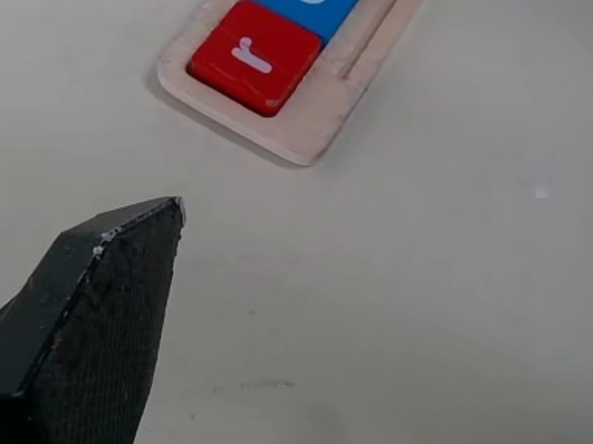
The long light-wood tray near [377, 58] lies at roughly 20 cm from the camera.
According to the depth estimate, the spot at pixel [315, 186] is 18 cm from the camera.
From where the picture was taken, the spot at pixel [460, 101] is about 20 cm away.
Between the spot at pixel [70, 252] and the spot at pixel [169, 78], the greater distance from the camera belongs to the spot at pixel [169, 78].
